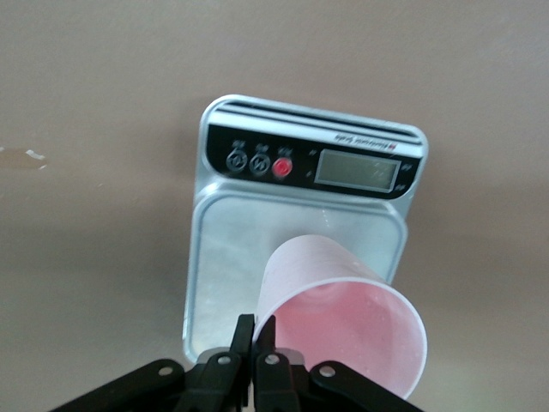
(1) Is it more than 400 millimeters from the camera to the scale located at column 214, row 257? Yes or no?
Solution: No
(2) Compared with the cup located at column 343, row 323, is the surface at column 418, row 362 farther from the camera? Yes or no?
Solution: No
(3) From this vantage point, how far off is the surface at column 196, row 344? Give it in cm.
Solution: 25.3
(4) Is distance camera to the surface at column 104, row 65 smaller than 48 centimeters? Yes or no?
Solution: Yes
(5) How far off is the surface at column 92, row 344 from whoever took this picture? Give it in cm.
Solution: 28.7
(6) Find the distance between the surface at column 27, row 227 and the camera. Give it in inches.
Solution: 9.4
